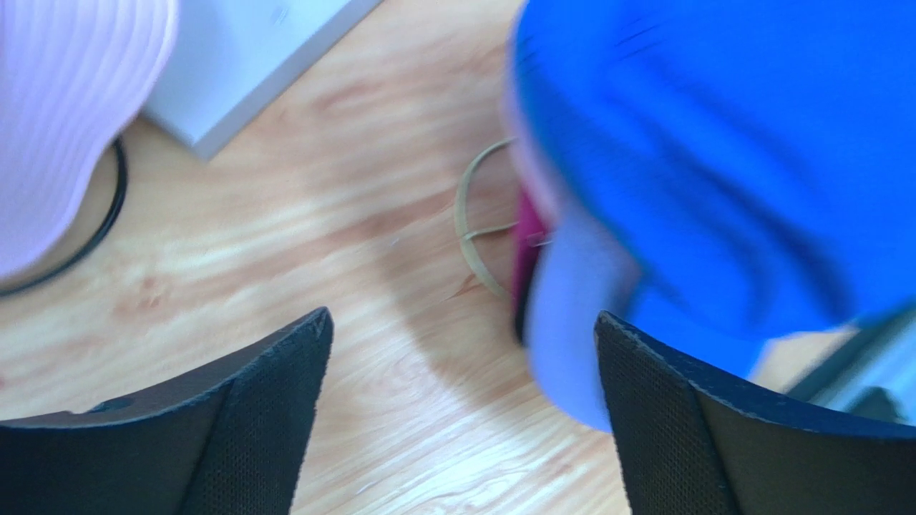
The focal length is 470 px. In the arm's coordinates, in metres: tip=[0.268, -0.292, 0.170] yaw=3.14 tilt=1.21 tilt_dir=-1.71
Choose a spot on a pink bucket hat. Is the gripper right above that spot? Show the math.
Pink bucket hat: pixel (84, 47)
Spot straight below the gripper: (379, 365)
Error right in the image: about -0.144 m
Error up in the image: about 0.109 m
Image right, in the arm's axes = (cos(yaw), sin(yaw)) = (cos(3.14), sin(3.14)) = (-1.000, 0.002)
Image up, in the arm's axes = (-sin(yaw), cos(yaw)) = (-0.002, -1.000)
Move = error right * image right + error up * image up = -0.144 * (-1.000, 0.002) + 0.109 * (-0.002, -1.000) = (0.144, -0.109) m
Target = tip + move = (0.268, -0.292) + (0.144, -0.109) = (0.412, -0.401) m
Distance to move = sqrt(0.144^2 + (-0.109)^2) = 0.181 m
Lined up (within 0.02 m)? 0.181 >= 0.02, so no
